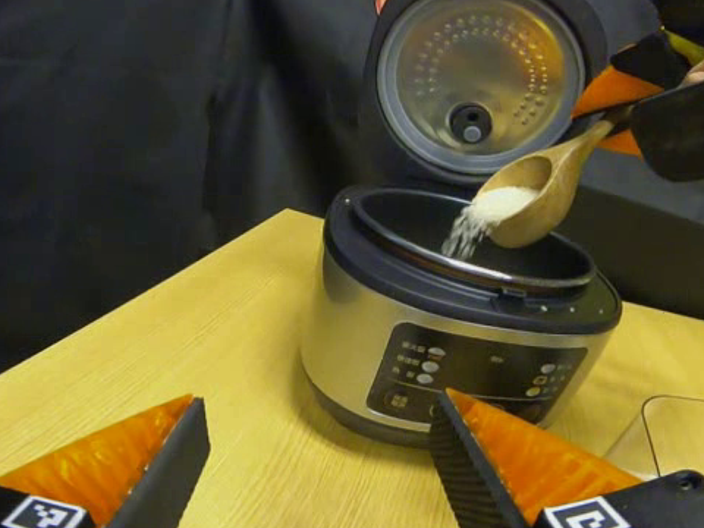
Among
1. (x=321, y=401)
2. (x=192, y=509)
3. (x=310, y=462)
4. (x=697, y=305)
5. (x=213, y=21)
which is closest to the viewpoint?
(x=192, y=509)

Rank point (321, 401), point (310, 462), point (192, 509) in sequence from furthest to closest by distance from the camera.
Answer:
point (321, 401)
point (310, 462)
point (192, 509)

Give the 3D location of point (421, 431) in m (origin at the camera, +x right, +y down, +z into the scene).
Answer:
(0.042, 0.114, 0.259)

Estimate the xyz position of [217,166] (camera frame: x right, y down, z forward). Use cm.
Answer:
(-24.7, -20.0, 81.0)

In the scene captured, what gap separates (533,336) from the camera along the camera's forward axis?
221 mm

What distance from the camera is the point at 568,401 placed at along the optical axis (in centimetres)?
25.9

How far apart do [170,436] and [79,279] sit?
2.481ft

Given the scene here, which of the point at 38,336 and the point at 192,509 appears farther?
the point at 38,336

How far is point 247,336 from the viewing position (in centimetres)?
37.5

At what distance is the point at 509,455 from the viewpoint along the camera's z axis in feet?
0.363

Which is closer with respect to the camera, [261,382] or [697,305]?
[261,382]

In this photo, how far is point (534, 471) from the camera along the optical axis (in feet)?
0.330

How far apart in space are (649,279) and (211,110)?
0.826 m

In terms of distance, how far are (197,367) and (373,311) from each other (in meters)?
0.158

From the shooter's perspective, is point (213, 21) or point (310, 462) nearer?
point (310, 462)

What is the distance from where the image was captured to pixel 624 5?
1.662 ft

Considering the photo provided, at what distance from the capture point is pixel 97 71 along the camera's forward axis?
60.5 cm

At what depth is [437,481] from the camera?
0.840 ft

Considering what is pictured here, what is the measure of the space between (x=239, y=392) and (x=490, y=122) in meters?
0.321

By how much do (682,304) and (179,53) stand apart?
987 mm

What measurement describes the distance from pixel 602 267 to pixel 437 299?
1.846 ft

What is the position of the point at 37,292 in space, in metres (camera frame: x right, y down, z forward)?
(-0.555, 0.075, 0.692)

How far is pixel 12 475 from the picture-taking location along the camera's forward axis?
80mm
